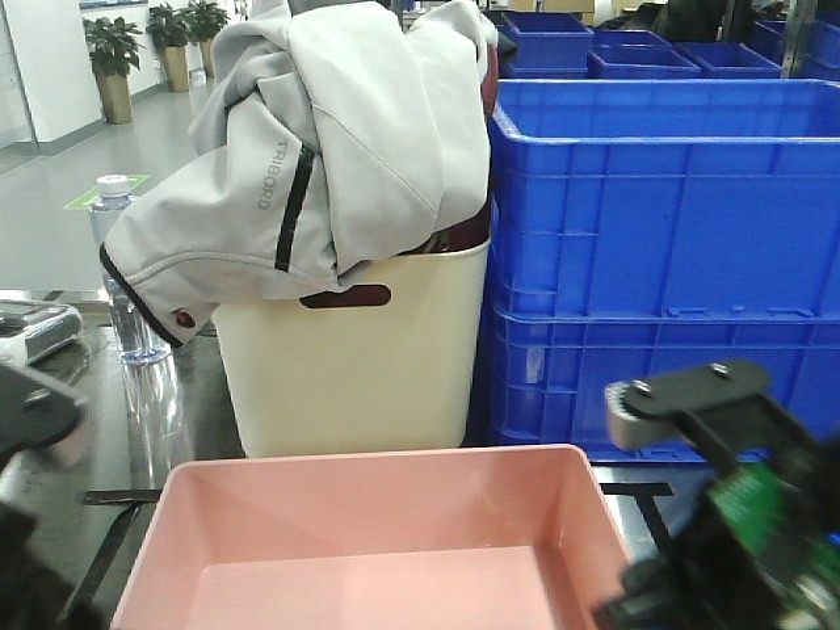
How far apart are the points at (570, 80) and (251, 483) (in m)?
0.59
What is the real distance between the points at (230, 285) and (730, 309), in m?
0.43
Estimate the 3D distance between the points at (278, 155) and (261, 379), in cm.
23.4
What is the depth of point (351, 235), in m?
0.43
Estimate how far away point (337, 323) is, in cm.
55.8
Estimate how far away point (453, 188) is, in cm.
46.1
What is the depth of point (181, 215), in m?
0.43
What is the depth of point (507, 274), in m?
0.59
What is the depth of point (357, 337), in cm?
56.6
